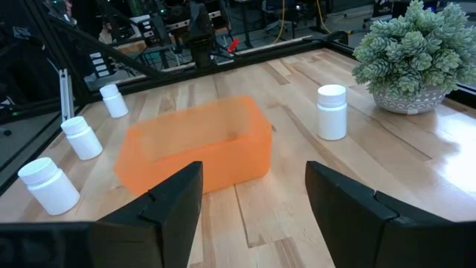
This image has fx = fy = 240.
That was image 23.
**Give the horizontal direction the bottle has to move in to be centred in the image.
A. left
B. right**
B. right

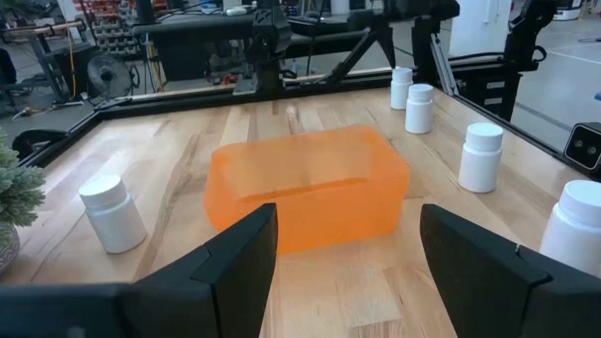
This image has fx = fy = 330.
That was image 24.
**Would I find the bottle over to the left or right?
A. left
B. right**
B. right

